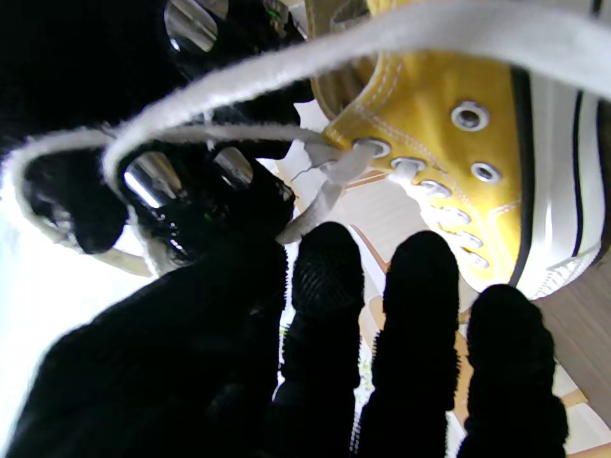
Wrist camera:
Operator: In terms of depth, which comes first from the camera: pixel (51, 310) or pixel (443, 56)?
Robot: Pixel (443, 56)
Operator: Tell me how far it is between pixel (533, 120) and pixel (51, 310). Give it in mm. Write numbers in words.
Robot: Seven hundred ninety-eight millimetres
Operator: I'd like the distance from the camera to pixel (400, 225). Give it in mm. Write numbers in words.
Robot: Four hundred sixty-two millimetres
